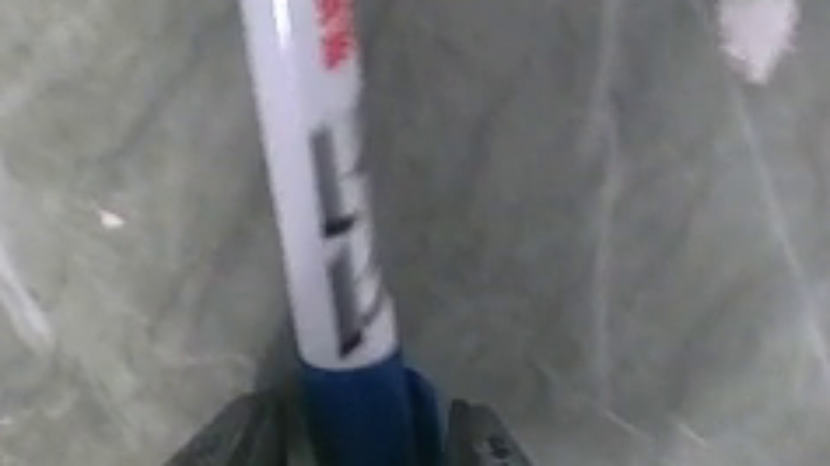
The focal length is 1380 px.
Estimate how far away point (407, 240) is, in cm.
14.6
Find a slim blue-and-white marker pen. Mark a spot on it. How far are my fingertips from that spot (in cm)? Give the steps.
Where the fingertips would meet: pixel (364, 427), depth ≈ 14.9 cm
Slim blue-and-white marker pen: pixel (372, 415), depth ≈ 14.5 cm
Ahead = object depth - fingertip depth = 14.5 - 14.9 = -0.4 cm
Right of the fingertips ≈ 0.1 cm
Down from the fingertips ≈ -0.2 cm
Total distance = √(ahead² + right² + down²) = √((-0.4)² + 0.1² + (-0.2)²) = 0.5 cm
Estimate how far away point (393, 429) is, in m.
0.147
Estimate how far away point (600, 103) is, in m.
0.142
